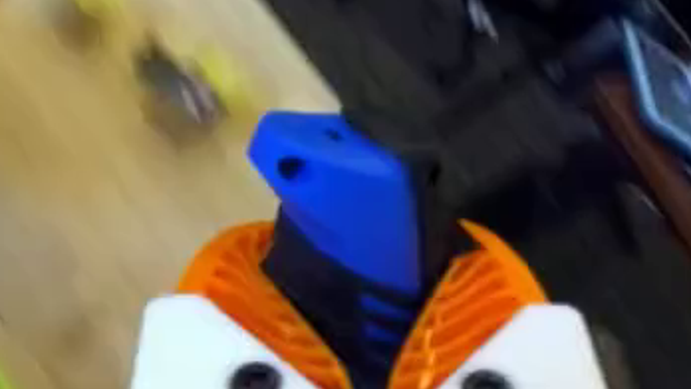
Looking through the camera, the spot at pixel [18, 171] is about 37 cm away.
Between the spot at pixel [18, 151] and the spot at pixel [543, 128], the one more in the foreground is the spot at pixel [18, 151].
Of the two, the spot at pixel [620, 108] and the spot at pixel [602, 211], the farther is the spot at pixel [602, 211].
